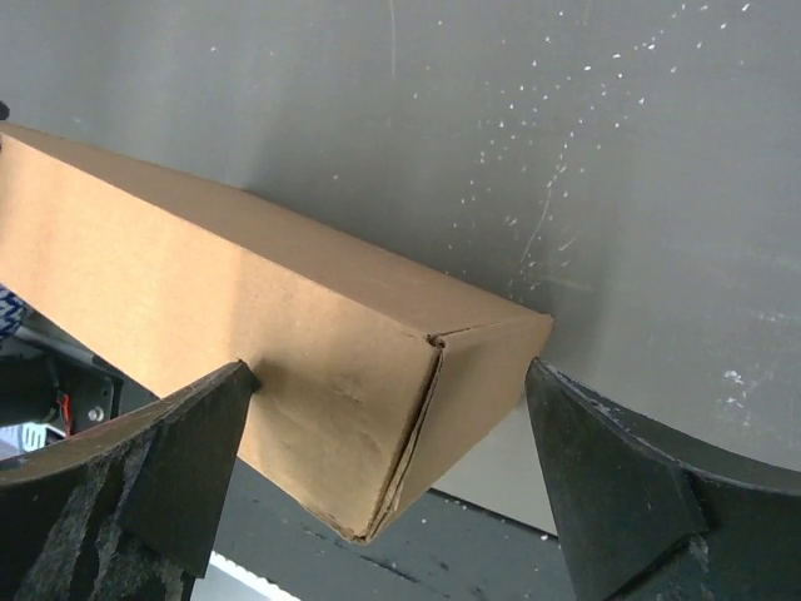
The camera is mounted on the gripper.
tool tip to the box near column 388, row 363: 1.1 inches
